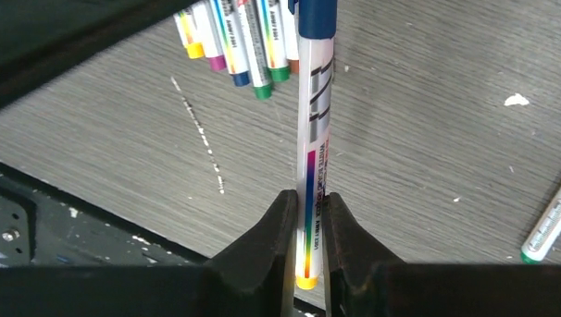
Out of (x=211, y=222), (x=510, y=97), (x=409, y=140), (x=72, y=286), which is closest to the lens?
(x=72, y=286)

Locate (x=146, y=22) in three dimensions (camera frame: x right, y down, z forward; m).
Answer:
(-0.024, -0.025, 0.074)

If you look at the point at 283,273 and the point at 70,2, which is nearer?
the point at 70,2

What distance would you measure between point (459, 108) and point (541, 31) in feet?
0.158

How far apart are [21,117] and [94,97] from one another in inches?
2.73

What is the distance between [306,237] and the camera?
14.6 centimetres

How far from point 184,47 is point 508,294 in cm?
21.7

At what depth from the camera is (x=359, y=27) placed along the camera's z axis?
0.188 metres

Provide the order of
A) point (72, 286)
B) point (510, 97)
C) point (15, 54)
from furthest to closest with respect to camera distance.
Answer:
point (510, 97) → point (15, 54) → point (72, 286)

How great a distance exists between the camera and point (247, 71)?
0.209 meters

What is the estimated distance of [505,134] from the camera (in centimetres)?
18.9

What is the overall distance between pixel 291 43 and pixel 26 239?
0.940ft

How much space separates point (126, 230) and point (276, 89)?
17.5 centimetres

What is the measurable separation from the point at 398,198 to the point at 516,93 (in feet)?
0.274

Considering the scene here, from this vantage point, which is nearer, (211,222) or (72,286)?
(72,286)

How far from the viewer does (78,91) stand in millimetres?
263

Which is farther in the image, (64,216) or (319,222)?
(64,216)

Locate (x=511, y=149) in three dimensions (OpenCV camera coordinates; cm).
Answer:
(11.7, -0.5, 19.1)

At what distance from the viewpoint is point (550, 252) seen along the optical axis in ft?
0.694

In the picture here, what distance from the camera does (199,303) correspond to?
0.039 metres

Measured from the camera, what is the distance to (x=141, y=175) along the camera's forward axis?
281mm

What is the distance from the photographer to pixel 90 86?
0.846 feet

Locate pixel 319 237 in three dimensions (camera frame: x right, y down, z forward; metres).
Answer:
(0.015, 0.029, 0.148)
